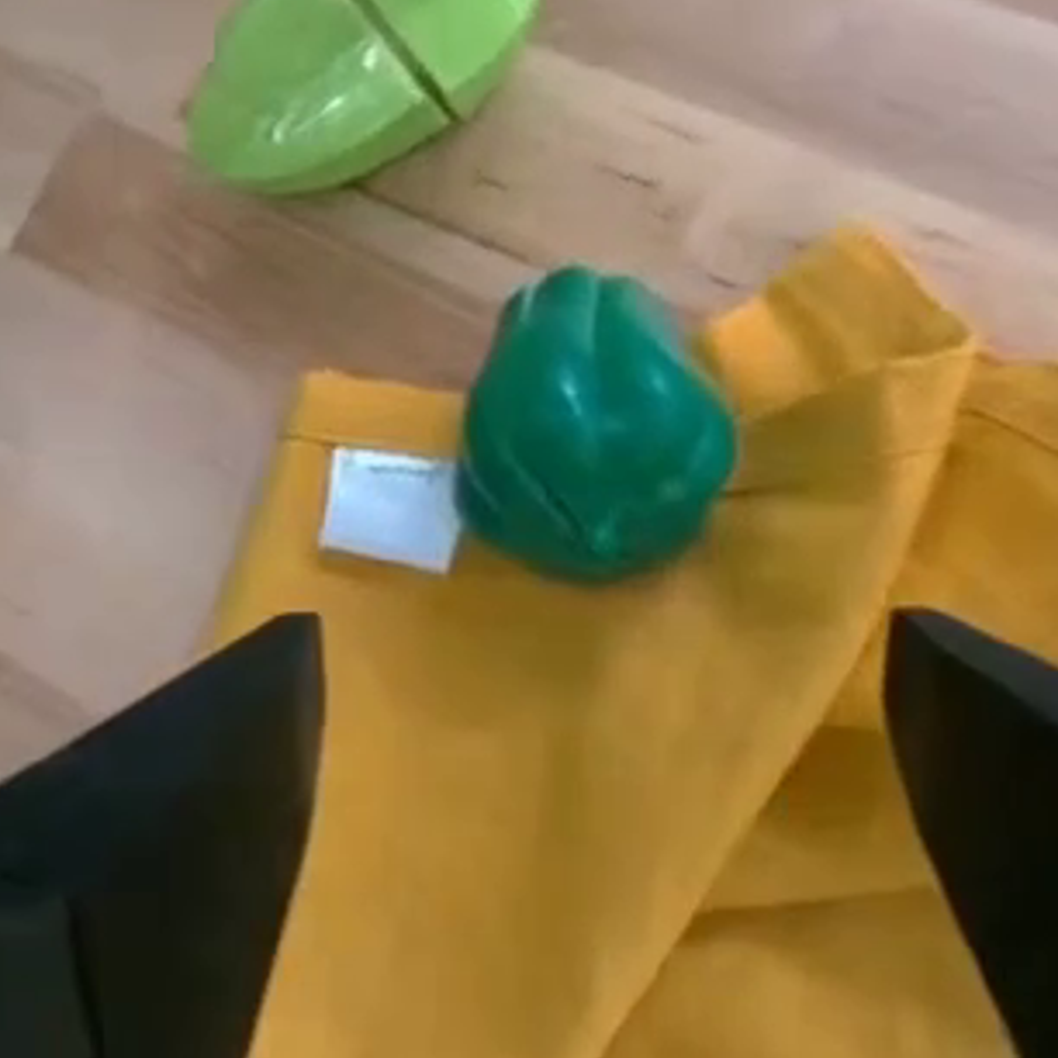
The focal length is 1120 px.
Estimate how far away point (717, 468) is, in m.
0.184
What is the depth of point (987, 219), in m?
0.223
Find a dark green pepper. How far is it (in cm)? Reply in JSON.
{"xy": [603, 427], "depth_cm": 18.1}
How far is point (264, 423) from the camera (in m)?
0.239
